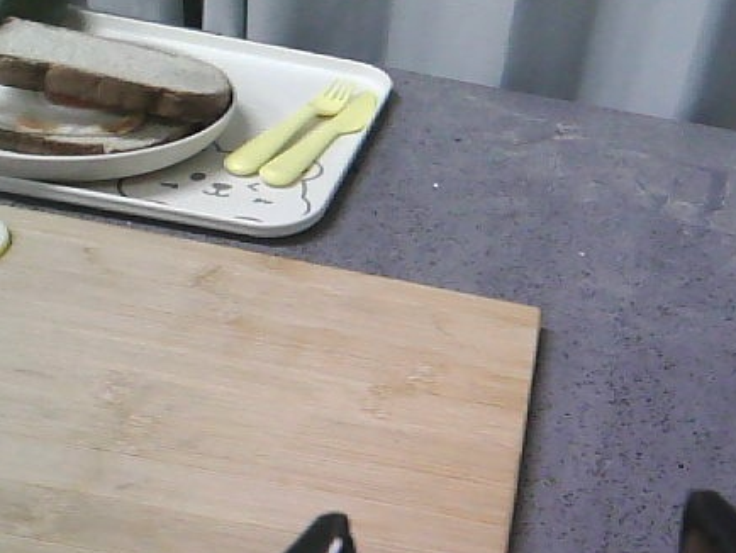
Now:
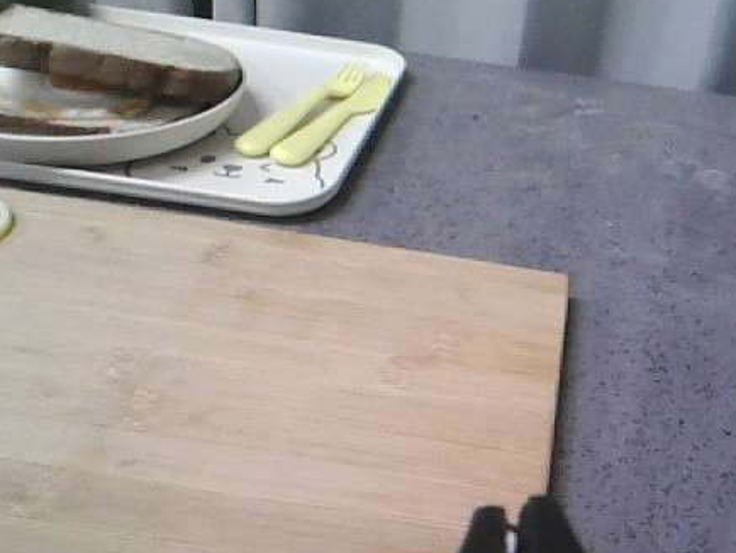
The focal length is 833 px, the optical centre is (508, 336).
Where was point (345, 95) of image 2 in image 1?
[332, 114]
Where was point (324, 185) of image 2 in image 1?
[310, 208]
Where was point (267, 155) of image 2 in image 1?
[255, 174]
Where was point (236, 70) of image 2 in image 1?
[227, 91]
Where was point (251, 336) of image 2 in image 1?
[240, 363]
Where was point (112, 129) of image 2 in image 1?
[106, 148]
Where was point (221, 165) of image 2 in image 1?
[210, 183]
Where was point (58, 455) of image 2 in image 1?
[58, 477]
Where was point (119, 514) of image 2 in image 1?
[116, 536]
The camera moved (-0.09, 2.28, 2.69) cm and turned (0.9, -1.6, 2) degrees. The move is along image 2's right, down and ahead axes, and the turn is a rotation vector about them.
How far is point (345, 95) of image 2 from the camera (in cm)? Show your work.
In image 1: (332, 114)
Lens distortion: small
With the camera's turn undone = (332, 114) rotated by (-0.9, 1.6, -2) degrees = (349, 135)
Disparity in y = 135 - 95 = 40 px
Pixels from centre = 135 - 336 = -201 px
Depth = (focal length × move down - pixels from centre × move ahead) / disparity = (833 × 2.28 - (-201) × 2.69) / 40 = (1899.24 - (-540.69)) / 40 = 2439.93 / 40 = 61.0 cm
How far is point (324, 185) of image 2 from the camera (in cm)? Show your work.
In image 1: (310, 208)
Lens distortion: small
With the camera's turn undone = (310, 208) rotated by (-0.9, 1.6, -2) degrees = (331, 229)
Disparity in y = 229 - 185 = 44 px
Pixels from centre = 229 - 336 = -107 px
Depth = (focal length × move down - pixels from centre × move ahead) / disparity = (833 × 2.28 - (-107) × 2.69) / 44 = (1899.24 - (-287.83)) / 44 = 2187.07 / 44 = 49.7 cm
